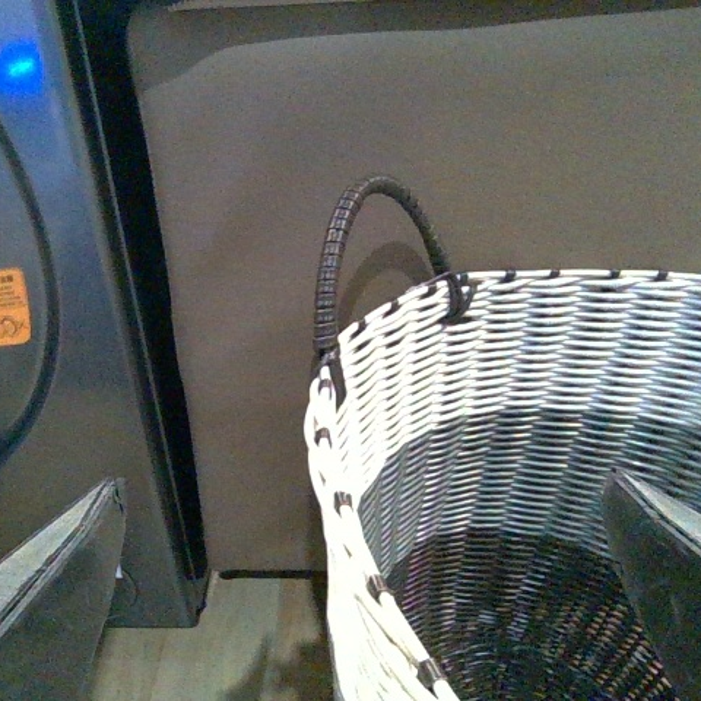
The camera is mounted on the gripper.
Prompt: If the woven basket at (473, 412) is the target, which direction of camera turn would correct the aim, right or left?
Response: right

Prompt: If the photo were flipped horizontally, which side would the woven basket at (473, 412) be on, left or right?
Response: left

